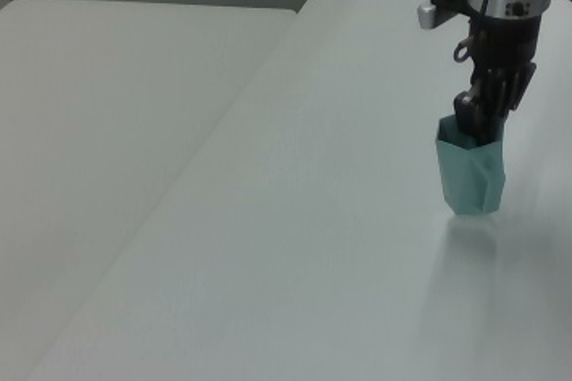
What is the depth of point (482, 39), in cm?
105.6
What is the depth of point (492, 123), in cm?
113.2
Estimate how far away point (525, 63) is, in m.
1.14
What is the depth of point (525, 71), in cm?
113.8
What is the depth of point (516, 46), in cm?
104.7
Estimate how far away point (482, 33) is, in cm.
105.3
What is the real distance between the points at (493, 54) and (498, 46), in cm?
1.1
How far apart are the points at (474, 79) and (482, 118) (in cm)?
4.8
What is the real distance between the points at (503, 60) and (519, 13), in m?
0.07
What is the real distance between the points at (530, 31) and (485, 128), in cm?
13.7
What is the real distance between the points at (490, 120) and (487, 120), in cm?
1.5
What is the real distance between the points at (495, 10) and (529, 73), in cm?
14.5
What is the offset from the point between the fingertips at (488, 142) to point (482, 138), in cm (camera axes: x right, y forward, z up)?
-1.1, -1.7, 0.4
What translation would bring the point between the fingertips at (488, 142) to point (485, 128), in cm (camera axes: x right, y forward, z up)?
-1.0, -3.1, 1.4
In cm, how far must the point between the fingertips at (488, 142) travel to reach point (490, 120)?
4.8
